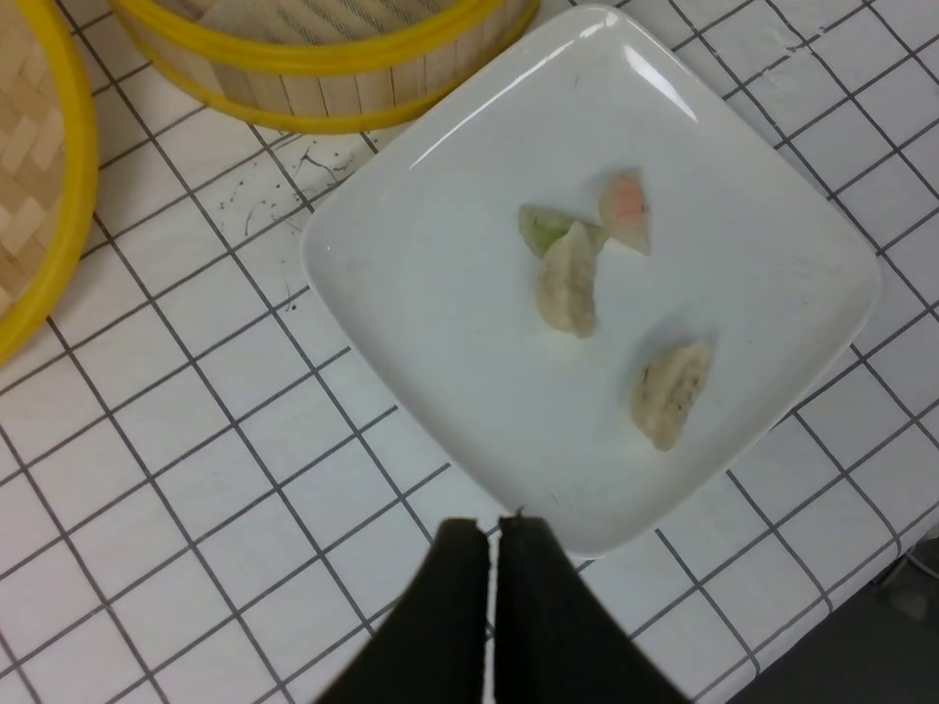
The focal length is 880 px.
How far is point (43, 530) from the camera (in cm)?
42.7
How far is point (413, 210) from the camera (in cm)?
46.3
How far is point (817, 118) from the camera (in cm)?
49.5
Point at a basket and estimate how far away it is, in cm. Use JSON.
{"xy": [347, 65], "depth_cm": 42.1}
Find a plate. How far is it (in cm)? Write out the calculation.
Location: (586, 106)
Opposite edges: (434, 108), (748, 446)
Span in the image = √((748 - 434)² + (446 - 108)²) = 461 px
Actual span ≈ 23.6 cm
Distance = focal length × actual span / span in the image = 880 × 23.6 / 461 = 45.0 cm
